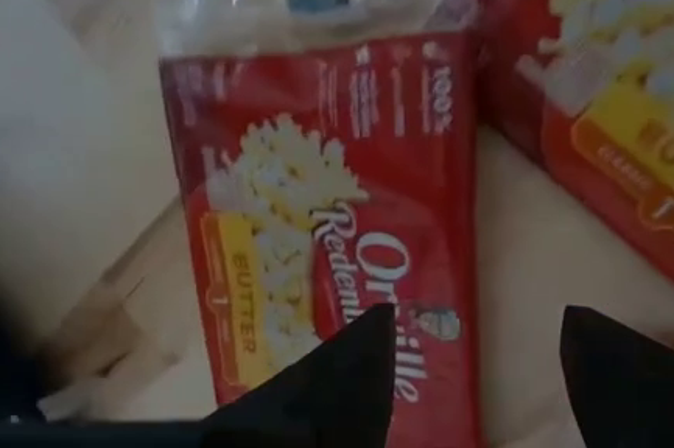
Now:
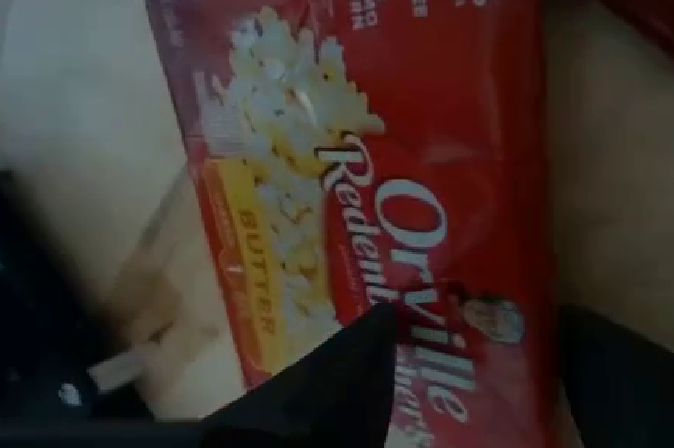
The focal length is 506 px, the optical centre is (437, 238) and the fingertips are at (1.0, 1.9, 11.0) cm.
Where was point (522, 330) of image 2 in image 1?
[458, 331]
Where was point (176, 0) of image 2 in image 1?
[198, 98]
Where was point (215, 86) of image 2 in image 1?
[223, 160]
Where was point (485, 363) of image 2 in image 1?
[433, 356]
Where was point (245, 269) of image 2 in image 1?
[231, 301]
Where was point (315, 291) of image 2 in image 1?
[298, 315]
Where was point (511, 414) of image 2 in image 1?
[450, 391]
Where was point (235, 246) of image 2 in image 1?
[224, 282]
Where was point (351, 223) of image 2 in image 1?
[334, 263]
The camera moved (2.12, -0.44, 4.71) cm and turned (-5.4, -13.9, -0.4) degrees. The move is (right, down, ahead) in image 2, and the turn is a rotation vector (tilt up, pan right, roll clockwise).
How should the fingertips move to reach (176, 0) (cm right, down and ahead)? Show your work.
Match in image 1: (198, 98)
Lens distortion: small
Corrected for the turn = (198, 98) rotated by (5.4, 13.9, 0.4) degrees = (332, 57)
Disparity in x = 332 − 176 = 156 px
Pixels from centre = 332 − 437 = -105 px
Depth = (focal length × move right − pixels from centre × move ahead) / disparity = (506 × 2.12 − (-105) × 4.71) / 156 = (1072.72 − (-494.55)) / 156 = 1567.27 / 156 = 10.0 cm
Right of the camera = (x − centre x) × depth / focal length = (176 − 437) × 10.0 / 506 = -5.2 cm
Down from the camera = (y − centre y) × depth / focal length = (0 − 238) × 10.0 / 506 = -4.7 cm
From the fingertips = (right, down, depth) − fingertips = (-5.2, -4.7, 10.0) − (1.0, 1.9, 11.0) = (-6.2, -6.6, -1.0) cm
Between the fingers? no
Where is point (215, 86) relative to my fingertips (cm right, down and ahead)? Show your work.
Match in image 1: (223, 160)
Lens distortion: small
Corrected for the turn = (223, 160) rotated by (5.4, 13.9, 0.4) degrees = (355, 116)
Disparity in x = 355 − 215 = 140 px
Pixels from centre = 355 − 437 = -82 px
Depth = (focal length × move right − pixels from centre × move ahead) / disparity = (506 × 2.12 − (-82) × 4.71) / 140 = (1072.72 − (-386.22)) / 140 = 1458.94 / 140 = 10.4 cm
Right of the camera = (x − centre x) × depth / focal length = (215 − 437) × 10.4 / 506 = -4.6 cm
Down from the camera = (y − centre y) × depth / focal length = (86 − 238) × 10.4 / 506 = -3.1 cm
From the fingertips = (right, down, depth) − fingertips = (-4.6, -3.1, 10.4) − (1.0, 1.9, 11.0) = (-5.6, -5.0, -0.6) cm
Between the fingers? no
